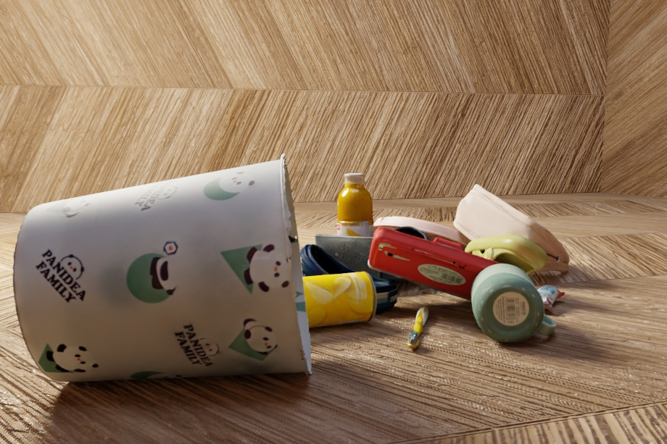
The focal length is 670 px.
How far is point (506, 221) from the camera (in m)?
1.197
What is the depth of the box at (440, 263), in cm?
95.2
